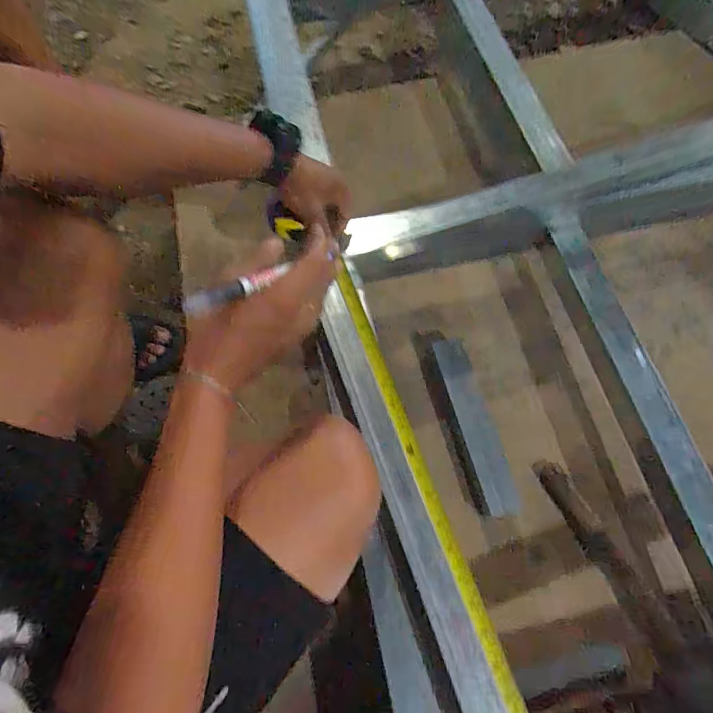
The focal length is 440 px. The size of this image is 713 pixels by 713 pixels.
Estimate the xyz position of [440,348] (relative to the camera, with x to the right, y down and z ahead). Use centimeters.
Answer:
(13.1, -1.2, 68.6)

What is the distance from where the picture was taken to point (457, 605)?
404mm

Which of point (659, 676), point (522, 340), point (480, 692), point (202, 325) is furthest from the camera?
point (522, 340)

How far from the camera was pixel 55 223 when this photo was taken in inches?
13.27

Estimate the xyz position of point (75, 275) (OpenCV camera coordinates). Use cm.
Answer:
(-22.9, -6.6, 36.0)

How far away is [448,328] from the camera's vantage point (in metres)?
0.782

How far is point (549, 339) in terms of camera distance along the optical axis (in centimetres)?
72.8

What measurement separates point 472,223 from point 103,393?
0.479m

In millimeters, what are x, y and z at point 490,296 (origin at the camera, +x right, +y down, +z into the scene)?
(225, -100, 744)

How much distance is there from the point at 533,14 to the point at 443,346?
97.3 centimetres

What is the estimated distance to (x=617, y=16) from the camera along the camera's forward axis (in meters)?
1.293

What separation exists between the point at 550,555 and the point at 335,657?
0.328m

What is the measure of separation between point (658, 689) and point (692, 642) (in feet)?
0.232

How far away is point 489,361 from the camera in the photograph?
0.780 metres

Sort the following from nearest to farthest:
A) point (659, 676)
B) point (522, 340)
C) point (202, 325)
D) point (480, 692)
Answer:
1. point (202, 325)
2. point (480, 692)
3. point (659, 676)
4. point (522, 340)

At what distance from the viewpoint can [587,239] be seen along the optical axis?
2.327 ft

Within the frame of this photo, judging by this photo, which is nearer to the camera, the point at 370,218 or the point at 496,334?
the point at 370,218

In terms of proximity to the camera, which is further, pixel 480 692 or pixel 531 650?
pixel 531 650

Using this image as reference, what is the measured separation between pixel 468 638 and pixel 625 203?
2.018 feet

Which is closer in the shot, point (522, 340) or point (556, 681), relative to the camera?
point (556, 681)

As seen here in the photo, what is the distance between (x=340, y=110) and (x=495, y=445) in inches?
33.46

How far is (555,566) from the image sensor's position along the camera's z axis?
62.7cm

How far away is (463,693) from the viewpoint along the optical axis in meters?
0.374
